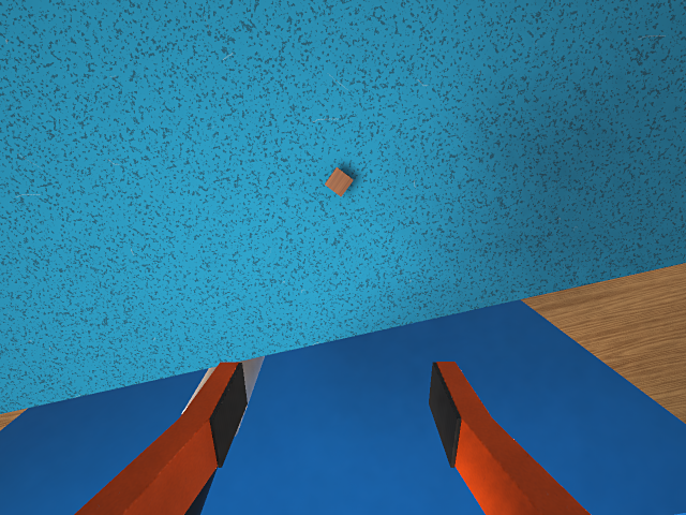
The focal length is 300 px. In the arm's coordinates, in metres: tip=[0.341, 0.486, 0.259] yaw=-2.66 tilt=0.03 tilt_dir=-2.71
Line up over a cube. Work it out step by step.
Cube: pixel (339, 181)
Where the gripper would land: (335, 227)
Offset right in the image ≈ 0.006 m
Offset up in the image ≈ 0.060 m
Image right, in the arm's axes = (cos(yaw), sin(yaw)) = (cos(-2.66), sin(-2.66)) = (-0.886, -0.463)
Image up, in the arm's axes = (-sin(yaw), cos(yaw)) = (0.463, -0.886)
Move = offset right × image right + offset up × image up = 0.006 × (-0.886, -0.463) + 0.060 × (0.463, -0.886) = (0.022, -0.056) m
Target = tip + move = (0.341, 0.486) + (0.022, -0.056) = (0.363, 0.430) m
Distance to move = √(0.022² + (-0.056)²) = 0.060 m
Lined up before the move (within 0.02 m)? 0.060 ≥ 0.02, so no
